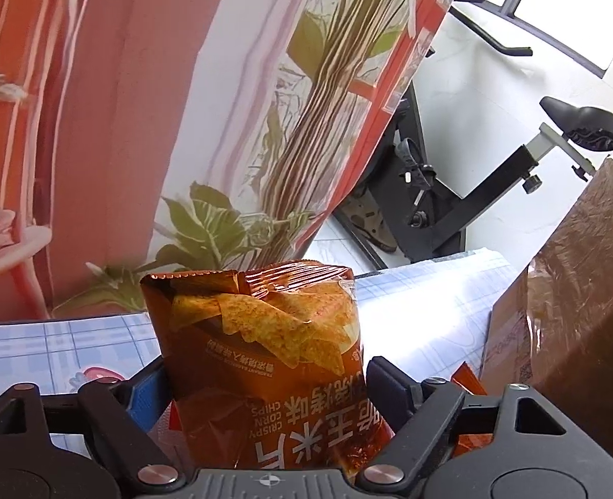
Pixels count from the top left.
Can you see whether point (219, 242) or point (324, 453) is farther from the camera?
point (219, 242)
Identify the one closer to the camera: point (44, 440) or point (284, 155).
point (44, 440)
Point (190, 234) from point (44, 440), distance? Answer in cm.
about 35.9 cm
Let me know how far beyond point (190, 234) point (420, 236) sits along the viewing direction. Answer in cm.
about 67.5 cm
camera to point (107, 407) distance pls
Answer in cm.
about 7.6 cm
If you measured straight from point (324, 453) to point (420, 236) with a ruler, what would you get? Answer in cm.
about 100.2 cm
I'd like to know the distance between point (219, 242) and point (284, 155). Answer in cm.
about 12.5 cm
